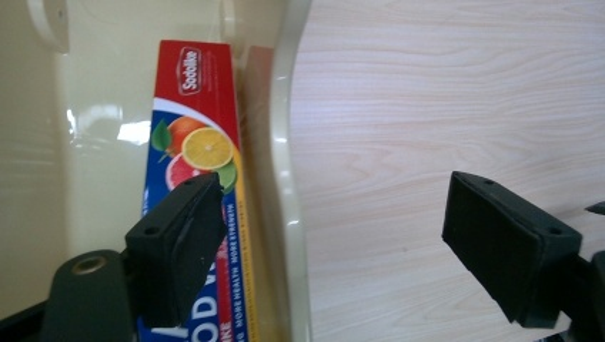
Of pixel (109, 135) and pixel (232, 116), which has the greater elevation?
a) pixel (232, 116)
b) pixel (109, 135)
a

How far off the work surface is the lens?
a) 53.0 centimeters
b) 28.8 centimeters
b

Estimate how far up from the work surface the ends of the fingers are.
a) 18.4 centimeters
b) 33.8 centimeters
a

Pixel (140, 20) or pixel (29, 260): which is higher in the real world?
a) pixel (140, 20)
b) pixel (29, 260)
b

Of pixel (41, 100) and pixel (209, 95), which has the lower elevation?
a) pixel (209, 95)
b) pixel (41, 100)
b

